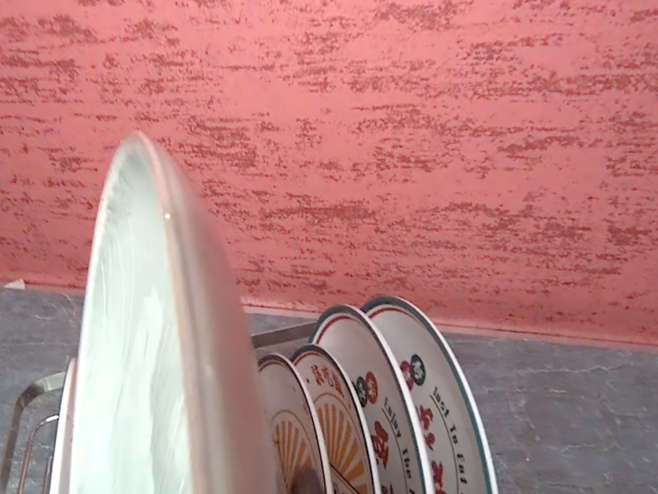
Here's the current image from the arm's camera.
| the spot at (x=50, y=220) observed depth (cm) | 64.4 |
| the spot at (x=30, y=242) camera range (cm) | 66.9 |
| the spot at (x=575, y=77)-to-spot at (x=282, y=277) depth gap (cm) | 15.5 |
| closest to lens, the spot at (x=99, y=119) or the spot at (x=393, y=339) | spot at (x=393, y=339) |
